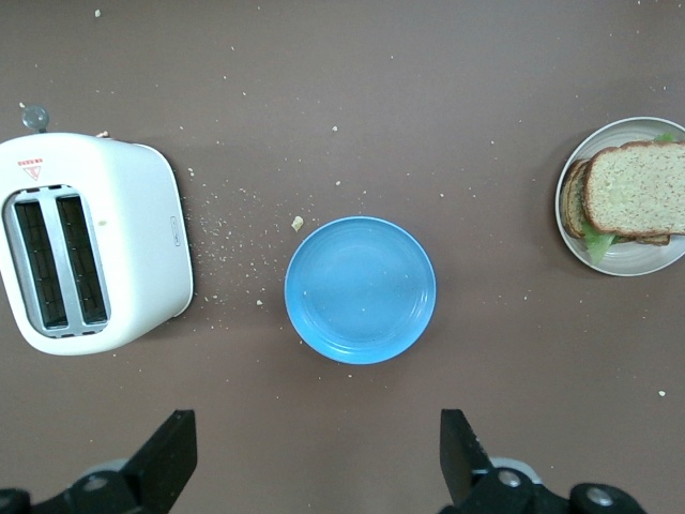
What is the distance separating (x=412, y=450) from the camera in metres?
0.600

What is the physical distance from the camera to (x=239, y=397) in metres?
0.594

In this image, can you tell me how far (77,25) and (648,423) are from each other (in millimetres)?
934

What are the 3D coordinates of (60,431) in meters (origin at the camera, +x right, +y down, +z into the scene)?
(-0.424, 0.251, 0.609)

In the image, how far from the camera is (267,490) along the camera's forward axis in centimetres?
61.7

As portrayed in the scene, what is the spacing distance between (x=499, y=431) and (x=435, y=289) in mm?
239

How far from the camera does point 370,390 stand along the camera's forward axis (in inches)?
23.12

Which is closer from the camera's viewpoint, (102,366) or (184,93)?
(184,93)

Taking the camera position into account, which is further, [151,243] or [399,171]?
[399,171]

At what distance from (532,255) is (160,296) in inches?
18.43

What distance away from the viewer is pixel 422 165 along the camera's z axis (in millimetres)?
537

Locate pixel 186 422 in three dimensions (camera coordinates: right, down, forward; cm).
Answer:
(-5.5, 5.5, 14.1)

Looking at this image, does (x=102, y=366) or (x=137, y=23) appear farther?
(x=102, y=366)

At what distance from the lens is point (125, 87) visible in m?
0.529

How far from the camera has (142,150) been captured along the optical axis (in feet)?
1.599

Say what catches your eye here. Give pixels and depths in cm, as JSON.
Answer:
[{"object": "beige plate", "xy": [632, 263], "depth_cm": 53.8}, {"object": "white toaster", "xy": [91, 241], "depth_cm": 39.6}, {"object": "empty blue plate", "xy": [362, 289], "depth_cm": 55.9}]

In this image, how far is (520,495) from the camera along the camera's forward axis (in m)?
0.097

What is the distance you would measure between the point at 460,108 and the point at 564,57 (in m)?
0.141
